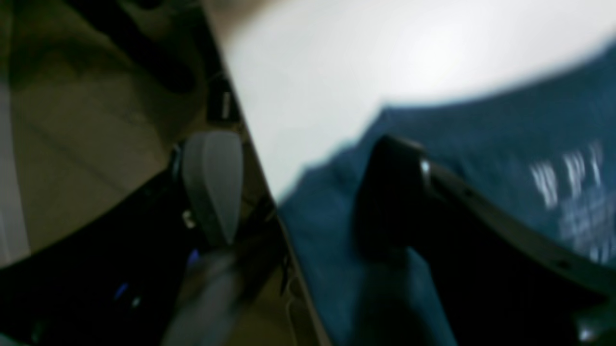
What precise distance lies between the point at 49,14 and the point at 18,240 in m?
0.88

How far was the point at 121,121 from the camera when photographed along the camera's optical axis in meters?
0.96

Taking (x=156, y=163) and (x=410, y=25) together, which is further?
(x=156, y=163)

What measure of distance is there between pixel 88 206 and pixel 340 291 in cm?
117.4

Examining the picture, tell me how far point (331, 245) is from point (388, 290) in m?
0.03

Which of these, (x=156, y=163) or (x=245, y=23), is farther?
(x=156, y=163)

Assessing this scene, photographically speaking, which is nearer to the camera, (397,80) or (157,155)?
(397,80)

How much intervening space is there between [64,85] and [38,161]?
30.2cm

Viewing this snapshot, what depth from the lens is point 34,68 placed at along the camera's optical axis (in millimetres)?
1011

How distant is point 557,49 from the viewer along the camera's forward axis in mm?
132

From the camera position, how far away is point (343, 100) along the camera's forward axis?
141 millimetres

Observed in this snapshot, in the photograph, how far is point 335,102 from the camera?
0.14 meters

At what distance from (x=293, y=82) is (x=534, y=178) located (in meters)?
0.12

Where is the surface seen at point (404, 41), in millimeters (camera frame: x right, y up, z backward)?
(51, 70, -140)

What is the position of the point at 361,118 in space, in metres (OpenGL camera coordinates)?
(0.028, 0.029, -0.139)

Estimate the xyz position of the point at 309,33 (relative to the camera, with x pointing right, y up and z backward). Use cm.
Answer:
(0.0, 7.7, -14.4)

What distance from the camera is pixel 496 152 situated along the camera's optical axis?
108mm

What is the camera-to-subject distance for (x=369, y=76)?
14.0cm

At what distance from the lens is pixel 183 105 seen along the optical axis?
95.1 centimetres

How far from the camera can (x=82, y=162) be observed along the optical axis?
965 mm

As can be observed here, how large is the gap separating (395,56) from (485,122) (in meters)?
0.06
